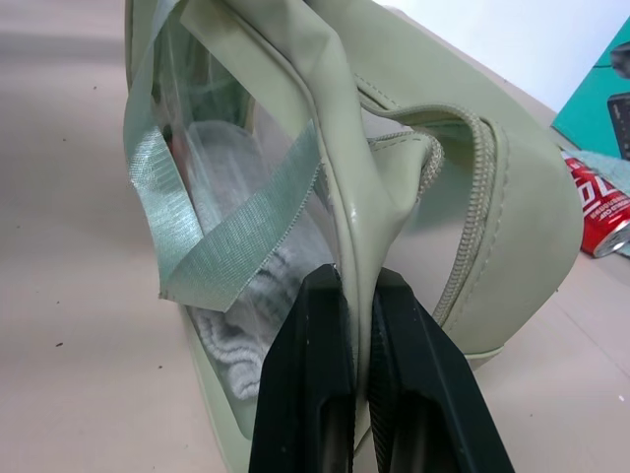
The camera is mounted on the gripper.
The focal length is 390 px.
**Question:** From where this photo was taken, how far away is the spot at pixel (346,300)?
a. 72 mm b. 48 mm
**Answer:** a

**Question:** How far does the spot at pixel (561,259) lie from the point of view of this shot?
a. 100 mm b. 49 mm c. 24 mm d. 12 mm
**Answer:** a

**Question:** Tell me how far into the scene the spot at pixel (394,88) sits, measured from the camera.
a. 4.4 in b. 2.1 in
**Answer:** a

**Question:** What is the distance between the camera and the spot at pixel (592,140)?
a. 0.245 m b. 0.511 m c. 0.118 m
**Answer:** b

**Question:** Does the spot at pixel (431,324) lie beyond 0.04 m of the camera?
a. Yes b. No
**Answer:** a

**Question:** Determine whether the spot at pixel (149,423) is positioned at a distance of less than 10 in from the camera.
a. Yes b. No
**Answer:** a

